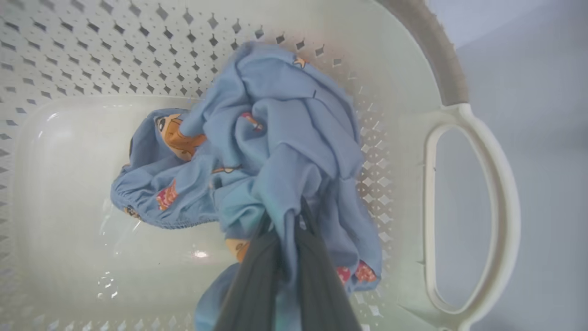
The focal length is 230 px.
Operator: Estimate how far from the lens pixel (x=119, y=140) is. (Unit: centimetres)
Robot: Approx. 18.3 cm
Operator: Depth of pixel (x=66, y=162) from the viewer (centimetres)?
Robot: Approx. 17.1 cm
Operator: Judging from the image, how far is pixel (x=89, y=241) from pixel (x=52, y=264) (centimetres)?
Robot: Approx. 3.1 cm
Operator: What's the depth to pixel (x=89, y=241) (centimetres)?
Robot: Approx. 17.4 cm
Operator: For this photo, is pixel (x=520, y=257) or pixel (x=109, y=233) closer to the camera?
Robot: Pixel (x=109, y=233)
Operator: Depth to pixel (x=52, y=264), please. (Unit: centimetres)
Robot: Approx. 16.4 cm
